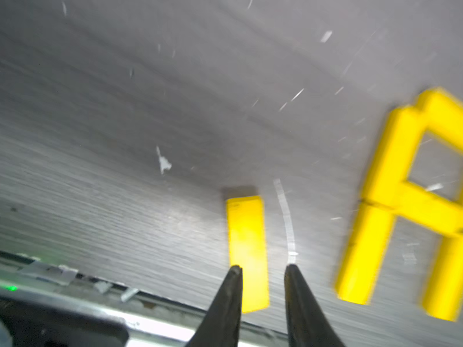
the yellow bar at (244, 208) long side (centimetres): 8.8
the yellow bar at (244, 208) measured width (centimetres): 2.9
